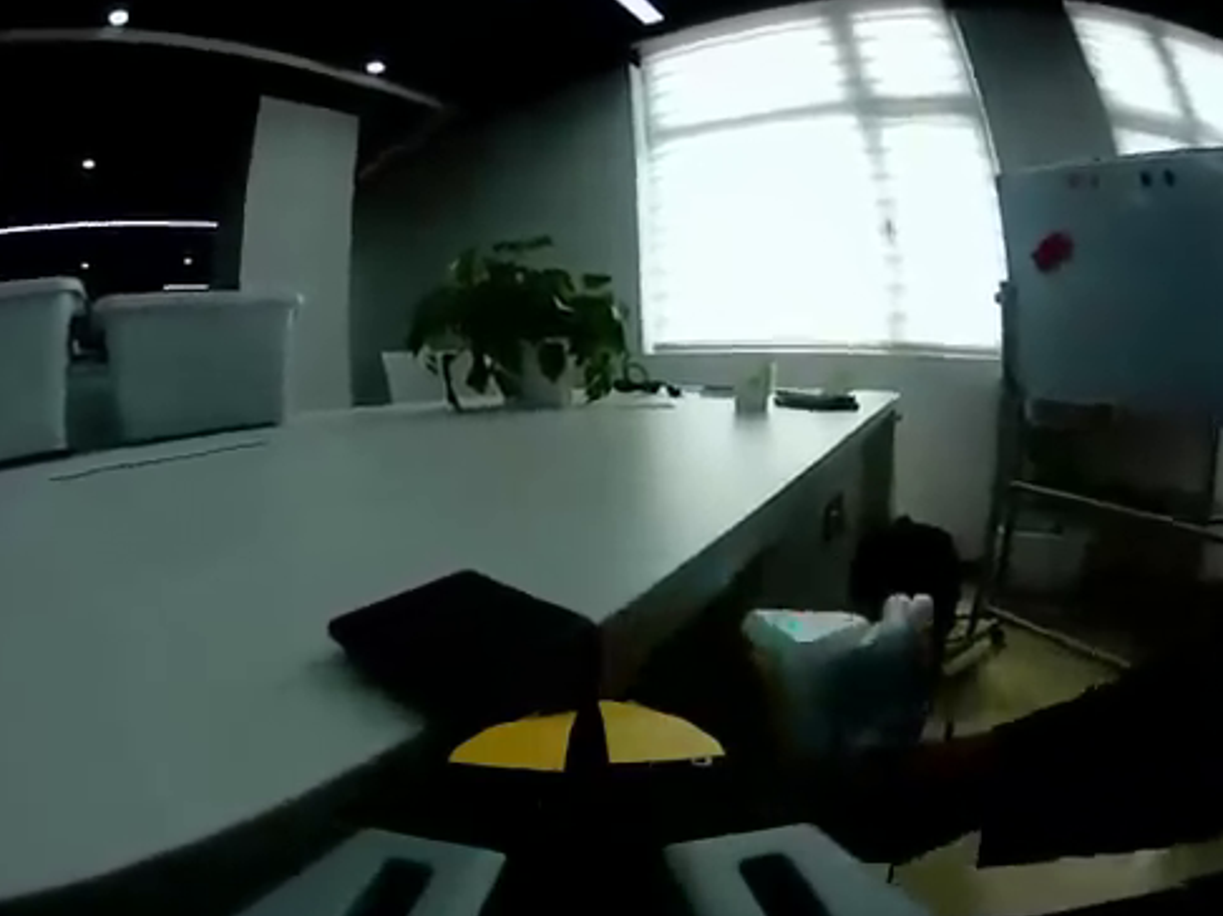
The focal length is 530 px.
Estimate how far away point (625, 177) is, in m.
2.71
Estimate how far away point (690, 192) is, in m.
2.53
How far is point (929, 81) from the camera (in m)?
1.62
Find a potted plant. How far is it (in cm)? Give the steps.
Position in the image: (529, 325)
Endpoints: (407, 341), (619, 310)
Apparent size = sqrt((619 - 407)^2 + (341 - 310)^2) = 214 px
True size: about 40.7 cm
Depth = focal length * true size / apparent size = 530 * 40.7 / 214 = 100.8 cm
